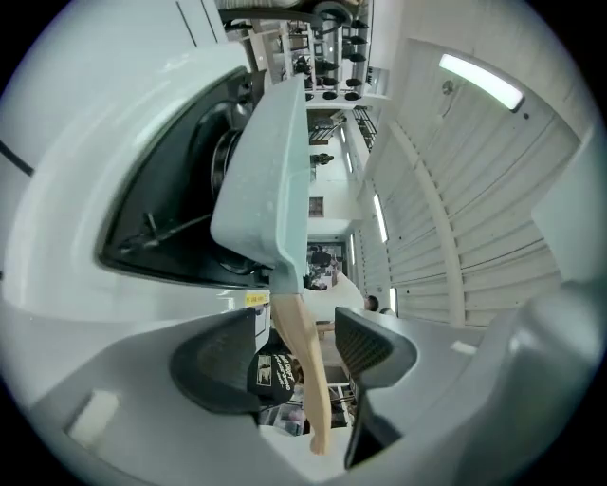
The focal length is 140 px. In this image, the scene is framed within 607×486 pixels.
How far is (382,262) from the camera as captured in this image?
3.794m

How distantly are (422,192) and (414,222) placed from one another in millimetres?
601

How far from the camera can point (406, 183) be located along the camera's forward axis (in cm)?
255.7

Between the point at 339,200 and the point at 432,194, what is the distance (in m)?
3.809

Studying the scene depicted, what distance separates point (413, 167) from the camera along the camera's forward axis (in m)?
1.975

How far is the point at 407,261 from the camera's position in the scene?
8.613 feet

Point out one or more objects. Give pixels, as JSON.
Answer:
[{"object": "wooden handle", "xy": [306, 365]}]

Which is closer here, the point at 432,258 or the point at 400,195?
the point at 432,258

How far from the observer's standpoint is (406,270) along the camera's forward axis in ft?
8.659

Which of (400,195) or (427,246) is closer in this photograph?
(427,246)

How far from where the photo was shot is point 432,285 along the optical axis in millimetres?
1816

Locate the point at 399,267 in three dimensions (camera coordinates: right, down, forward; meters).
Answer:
(2.252, 0.606, 2.902)

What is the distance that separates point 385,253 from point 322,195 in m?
3.214

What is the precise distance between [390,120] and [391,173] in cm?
134.1

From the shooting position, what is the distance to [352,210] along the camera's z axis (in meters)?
5.285

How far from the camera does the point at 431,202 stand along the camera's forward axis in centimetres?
170.6

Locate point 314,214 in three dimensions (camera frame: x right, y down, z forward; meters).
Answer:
(0.477, -1.010, 5.472)
